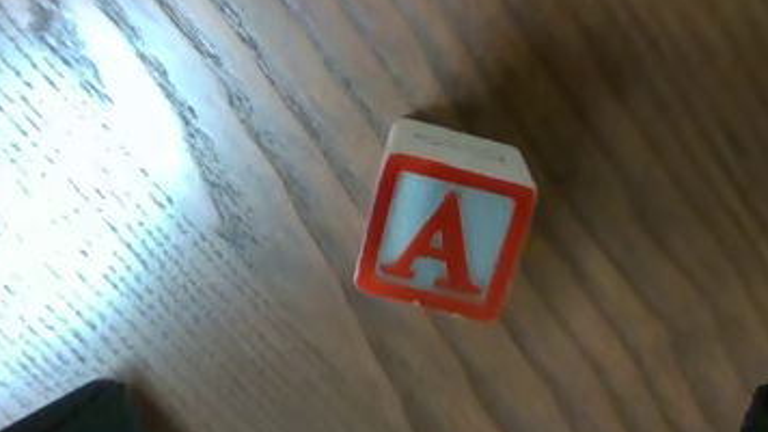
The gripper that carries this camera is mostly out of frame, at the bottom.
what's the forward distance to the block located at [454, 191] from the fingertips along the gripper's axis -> 0.047 m forward.
